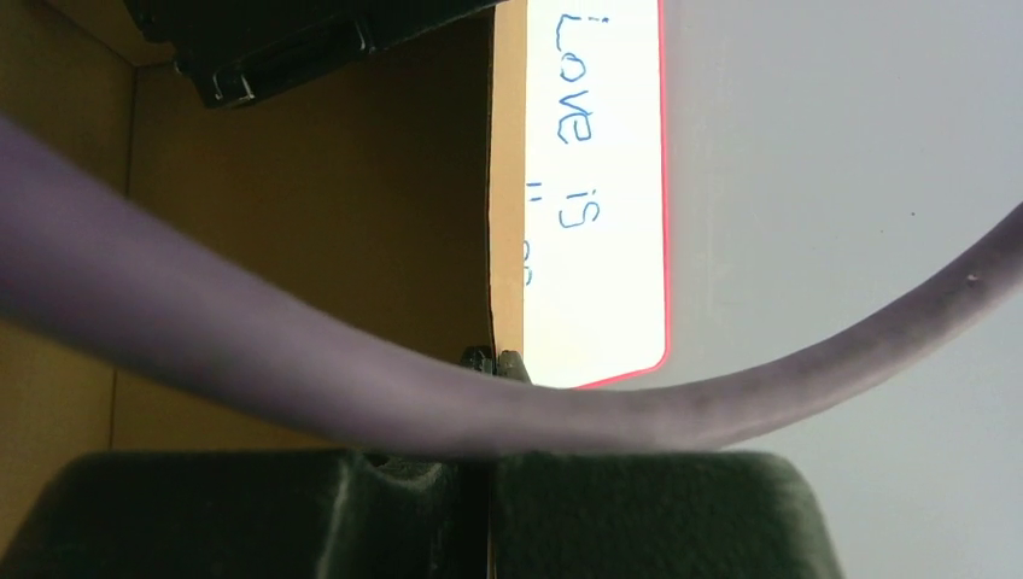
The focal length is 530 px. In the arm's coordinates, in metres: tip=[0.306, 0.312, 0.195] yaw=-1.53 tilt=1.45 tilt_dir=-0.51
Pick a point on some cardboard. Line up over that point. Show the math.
Cardboard: pixel (346, 186)
Where the gripper would land: (21, 363)
Error right in the picture ≈ 0.027 m
Error up in the picture ≈ 0.066 m
Picture right, in the arm's axes = (cos(yaw), sin(yaw)) = (cos(-1.53), sin(-1.53)) = (0.041, -0.999)
Picture up, in the arm's axes = (-sin(yaw), cos(yaw)) = (0.999, 0.041)
Move = error right × picture right + error up × picture up = 0.027 × (0.041, -0.999) + 0.066 × (0.999, 0.041) = (0.067, -0.024) m
Goal = tip + move = (0.306, 0.312) + (0.067, -0.024) = (0.373, 0.288) m
Length of the move = √(0.067² + (-0.024)²) = 0.071 m
Lined up before moving (within 0.02 m)? 0.071 ≥ 0.02, so no
